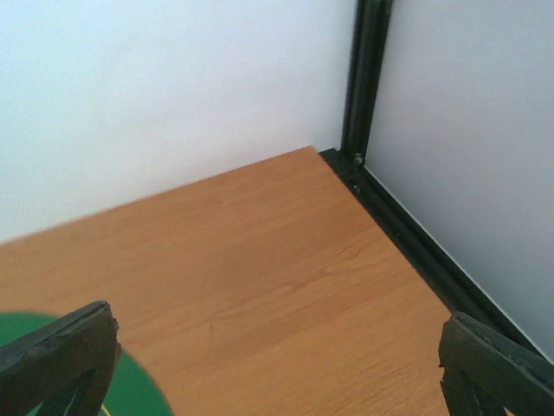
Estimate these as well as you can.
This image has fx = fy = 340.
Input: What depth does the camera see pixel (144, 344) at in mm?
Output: It's roughly 299 mm from the lens.
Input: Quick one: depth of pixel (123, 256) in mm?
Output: 364 mm or so.
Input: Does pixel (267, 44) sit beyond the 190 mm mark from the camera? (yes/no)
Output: yes
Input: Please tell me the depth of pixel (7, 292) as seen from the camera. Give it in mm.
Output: The depth is 341 mm.
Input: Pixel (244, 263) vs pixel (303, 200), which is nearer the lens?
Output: Pixel (244, 263) sits closer.
